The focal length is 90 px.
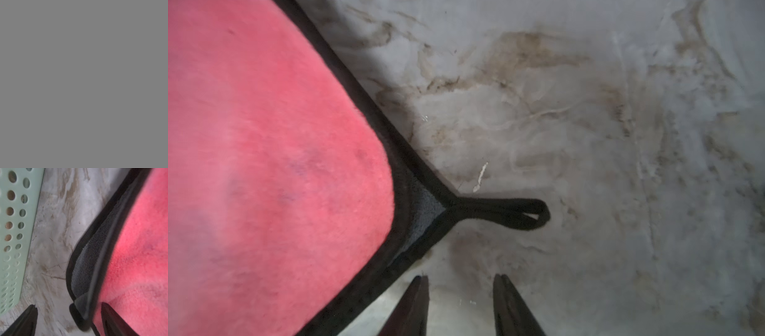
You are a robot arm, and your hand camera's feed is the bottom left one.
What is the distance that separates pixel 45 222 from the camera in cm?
11.8

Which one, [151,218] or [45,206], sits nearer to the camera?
[151,218]

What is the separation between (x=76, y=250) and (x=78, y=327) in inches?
4.24

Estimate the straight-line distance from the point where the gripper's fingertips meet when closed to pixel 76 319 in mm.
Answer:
57

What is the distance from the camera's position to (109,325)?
0.257 ft

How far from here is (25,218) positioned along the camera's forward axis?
3.99 inches

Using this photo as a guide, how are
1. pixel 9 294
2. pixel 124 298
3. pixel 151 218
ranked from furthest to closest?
pixel 9 294 > pixel 124 298 > pixel 151 218

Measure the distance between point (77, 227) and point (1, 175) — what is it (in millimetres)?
75

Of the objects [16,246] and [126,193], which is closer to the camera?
[126,193]

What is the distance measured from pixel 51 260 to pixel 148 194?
0.385ft

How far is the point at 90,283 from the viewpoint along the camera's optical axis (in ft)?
0.371

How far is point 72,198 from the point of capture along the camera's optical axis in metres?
0.100

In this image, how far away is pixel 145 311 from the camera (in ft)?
0.326

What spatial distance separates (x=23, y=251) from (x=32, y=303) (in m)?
0.107

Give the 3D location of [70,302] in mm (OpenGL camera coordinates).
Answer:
(-20, -68, -133)

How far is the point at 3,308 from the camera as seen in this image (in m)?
0.142

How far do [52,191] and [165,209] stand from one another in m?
0.105

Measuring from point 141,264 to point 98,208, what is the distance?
61mm

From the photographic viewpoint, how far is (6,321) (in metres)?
0.245

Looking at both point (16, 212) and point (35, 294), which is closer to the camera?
point (16, 212)

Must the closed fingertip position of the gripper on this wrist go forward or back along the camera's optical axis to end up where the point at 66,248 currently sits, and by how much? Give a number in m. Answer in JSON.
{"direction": "forward", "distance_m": 0.023}

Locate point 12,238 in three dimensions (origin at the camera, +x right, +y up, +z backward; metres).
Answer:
(-0.083, 0.014, -0.099)

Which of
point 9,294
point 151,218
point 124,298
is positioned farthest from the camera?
point 9,294

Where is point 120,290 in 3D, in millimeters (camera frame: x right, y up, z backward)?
(36, -37, -103)

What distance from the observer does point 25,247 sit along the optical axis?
0.406 feet

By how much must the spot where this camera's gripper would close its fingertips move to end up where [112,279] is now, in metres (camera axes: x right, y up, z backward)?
(0.044, 0.026, -0.009)

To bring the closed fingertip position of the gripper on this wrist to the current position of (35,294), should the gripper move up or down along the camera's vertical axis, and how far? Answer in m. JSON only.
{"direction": "down", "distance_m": 0.022}
